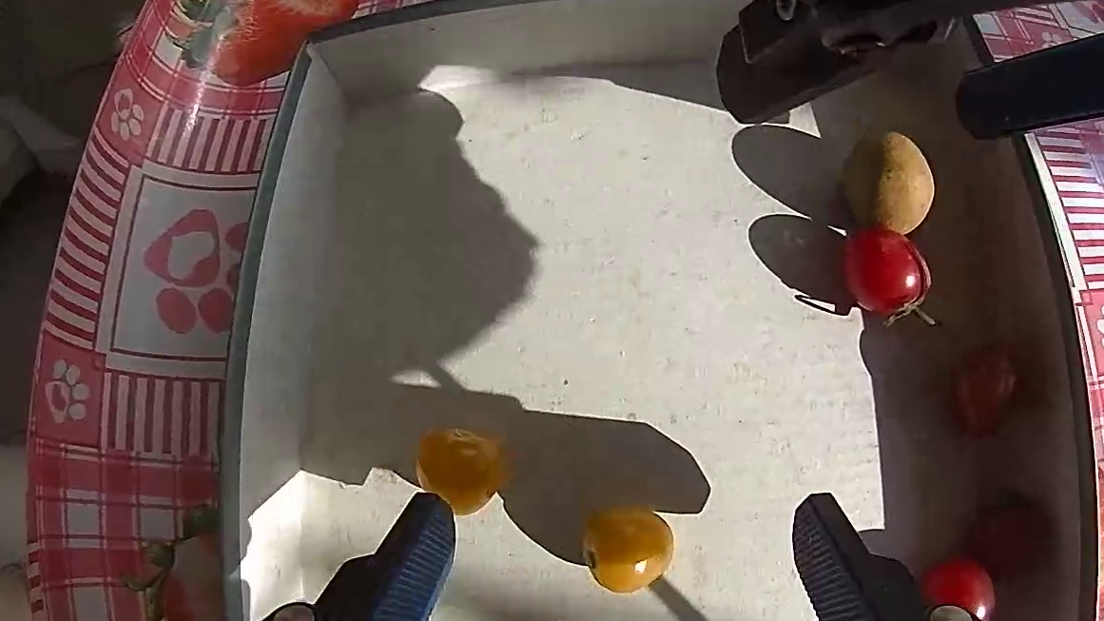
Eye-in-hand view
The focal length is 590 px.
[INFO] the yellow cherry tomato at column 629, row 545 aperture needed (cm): 2.0
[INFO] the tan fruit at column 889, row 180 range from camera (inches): 5.4
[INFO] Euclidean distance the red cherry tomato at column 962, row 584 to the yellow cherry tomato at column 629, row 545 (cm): 8.3
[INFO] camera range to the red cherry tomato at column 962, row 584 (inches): 4.6
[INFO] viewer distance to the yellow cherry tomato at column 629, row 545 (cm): 12.4
